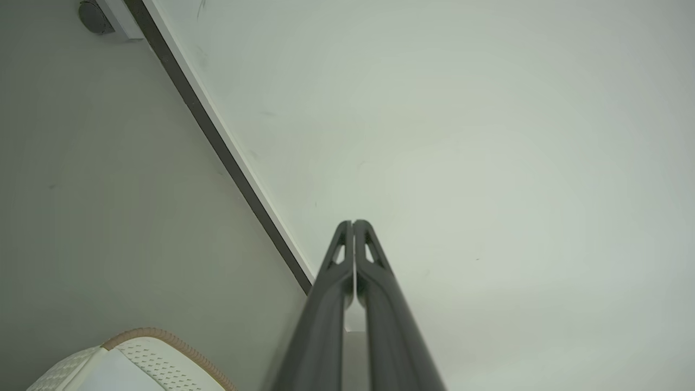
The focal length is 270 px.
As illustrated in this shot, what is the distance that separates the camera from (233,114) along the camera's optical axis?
67.1 centimetres

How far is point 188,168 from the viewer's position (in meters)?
0.629

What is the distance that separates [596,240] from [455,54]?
0.652m

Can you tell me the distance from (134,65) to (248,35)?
258 millimetres

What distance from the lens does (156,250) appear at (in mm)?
510

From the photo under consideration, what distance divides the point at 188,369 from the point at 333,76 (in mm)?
620

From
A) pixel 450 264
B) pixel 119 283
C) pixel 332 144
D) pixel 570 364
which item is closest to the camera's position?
pixel 119 283

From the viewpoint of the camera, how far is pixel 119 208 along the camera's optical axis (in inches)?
18.22

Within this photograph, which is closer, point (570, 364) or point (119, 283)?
point (119, 283)

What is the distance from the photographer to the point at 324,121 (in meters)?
0.652

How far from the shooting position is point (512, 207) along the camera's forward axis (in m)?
0.700

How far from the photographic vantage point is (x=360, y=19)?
21.14 inches

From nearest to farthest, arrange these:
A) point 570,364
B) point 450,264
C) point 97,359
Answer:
point 97,359, point 450,264, point 570,364

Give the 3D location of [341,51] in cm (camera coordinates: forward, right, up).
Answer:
(57.1, -1.3, 34.4)

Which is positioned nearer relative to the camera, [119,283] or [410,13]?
[119,283]

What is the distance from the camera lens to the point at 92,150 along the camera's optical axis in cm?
44.1

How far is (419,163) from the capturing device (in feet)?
2.209

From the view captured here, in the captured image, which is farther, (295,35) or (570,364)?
(570,364)

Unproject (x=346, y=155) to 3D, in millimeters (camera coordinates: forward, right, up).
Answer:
(687, -5, 138)

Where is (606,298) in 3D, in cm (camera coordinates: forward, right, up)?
(80.8, 83.5, -29.3)

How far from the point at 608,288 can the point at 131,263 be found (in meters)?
1.257

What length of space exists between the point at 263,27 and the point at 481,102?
1.681 feet

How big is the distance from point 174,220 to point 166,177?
95 mm
